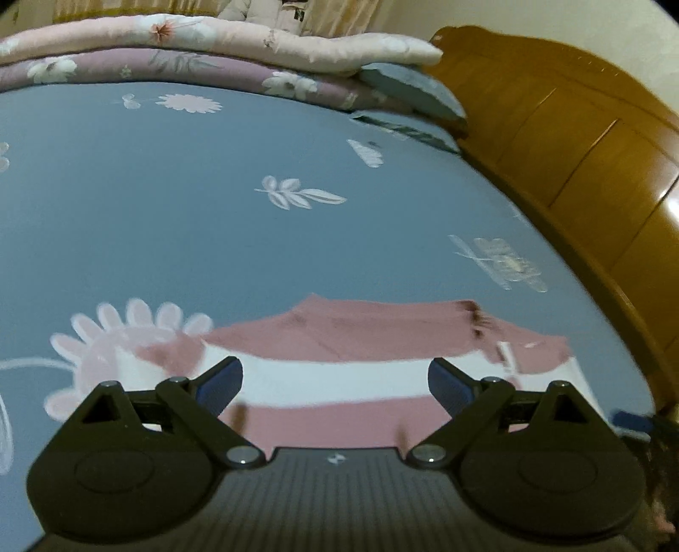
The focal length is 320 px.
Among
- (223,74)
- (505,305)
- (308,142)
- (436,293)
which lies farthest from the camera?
(223,74)

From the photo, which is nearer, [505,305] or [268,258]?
[268,258]

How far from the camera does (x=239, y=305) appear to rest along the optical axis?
0.249m

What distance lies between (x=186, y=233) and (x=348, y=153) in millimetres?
406

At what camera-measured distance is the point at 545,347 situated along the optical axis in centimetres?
32.9

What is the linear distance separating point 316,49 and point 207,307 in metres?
0.858

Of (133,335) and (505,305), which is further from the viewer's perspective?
(505,305)

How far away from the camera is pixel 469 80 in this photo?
39.79 inches

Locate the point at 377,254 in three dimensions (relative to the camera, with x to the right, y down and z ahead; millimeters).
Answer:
(48, -38, 368)

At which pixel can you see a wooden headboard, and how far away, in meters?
(573, 140), 0.655 meters

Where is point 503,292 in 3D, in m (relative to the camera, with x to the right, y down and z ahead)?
(0.249, 0.008, 0.427)

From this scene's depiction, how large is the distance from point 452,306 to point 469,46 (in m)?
1.391

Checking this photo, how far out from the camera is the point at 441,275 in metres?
0.393

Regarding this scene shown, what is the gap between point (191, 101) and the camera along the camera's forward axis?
21.73 inches

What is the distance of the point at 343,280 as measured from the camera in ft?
1.032

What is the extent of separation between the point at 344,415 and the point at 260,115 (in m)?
0.637

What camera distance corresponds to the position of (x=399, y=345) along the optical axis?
26.7cm

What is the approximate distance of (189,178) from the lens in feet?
1.144
